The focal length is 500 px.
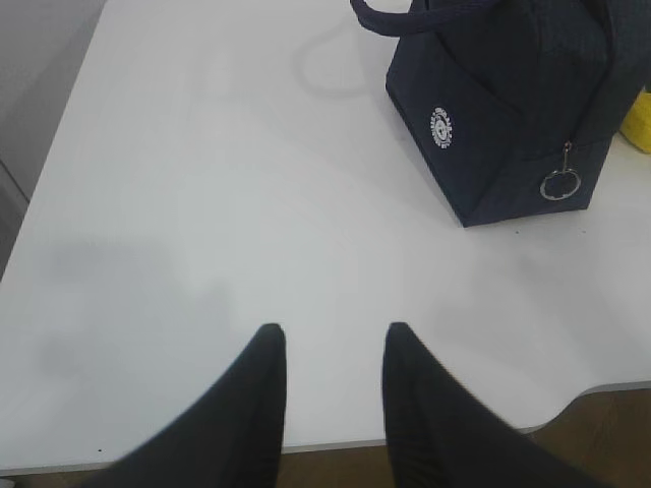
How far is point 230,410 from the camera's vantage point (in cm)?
8.1

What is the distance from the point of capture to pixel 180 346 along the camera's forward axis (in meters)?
0.288

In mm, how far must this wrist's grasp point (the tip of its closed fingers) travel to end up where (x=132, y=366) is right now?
199

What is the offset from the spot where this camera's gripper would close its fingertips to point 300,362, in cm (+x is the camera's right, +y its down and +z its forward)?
(-1.7, 4.1, 16.3)

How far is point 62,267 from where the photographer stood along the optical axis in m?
0.317

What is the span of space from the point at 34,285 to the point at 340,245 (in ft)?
0.628

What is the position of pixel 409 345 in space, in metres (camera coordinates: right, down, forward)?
(0.017, 0.024, 0.103)

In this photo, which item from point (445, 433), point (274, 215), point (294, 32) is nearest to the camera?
point (445, 433)

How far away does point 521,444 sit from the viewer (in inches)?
2.78

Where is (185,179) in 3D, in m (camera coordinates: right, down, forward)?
(-0.102, -0.035, 0.367)

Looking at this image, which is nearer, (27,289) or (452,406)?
(452,406)

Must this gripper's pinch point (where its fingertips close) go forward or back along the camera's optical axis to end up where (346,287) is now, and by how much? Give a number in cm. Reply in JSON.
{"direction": "forward", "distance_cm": 19.4}

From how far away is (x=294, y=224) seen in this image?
34.4cm

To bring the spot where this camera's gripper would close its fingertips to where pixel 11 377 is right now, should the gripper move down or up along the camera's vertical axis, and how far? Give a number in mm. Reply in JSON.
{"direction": "down", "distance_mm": 47}

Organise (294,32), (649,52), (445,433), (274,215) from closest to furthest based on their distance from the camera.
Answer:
(445,433)
(649,52)
(274,215)
(294,32)

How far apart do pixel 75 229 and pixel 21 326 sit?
7.2cm

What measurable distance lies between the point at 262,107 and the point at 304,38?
0.105 m

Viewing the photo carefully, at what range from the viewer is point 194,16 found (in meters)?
0.493

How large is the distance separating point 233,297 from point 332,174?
0.405 feet

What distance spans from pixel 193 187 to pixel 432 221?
6.78 inches

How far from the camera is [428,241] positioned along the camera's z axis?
0.336 meters

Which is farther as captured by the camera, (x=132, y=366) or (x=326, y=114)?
(x=326, y=114)

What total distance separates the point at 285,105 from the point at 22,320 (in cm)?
24.7

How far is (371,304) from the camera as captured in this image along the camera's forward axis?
1.006ft

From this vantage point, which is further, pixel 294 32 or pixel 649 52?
pixel 294 32

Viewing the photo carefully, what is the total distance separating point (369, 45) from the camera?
0.475m

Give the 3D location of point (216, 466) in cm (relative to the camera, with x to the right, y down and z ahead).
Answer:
(-1.4, 3.1, 6.5)
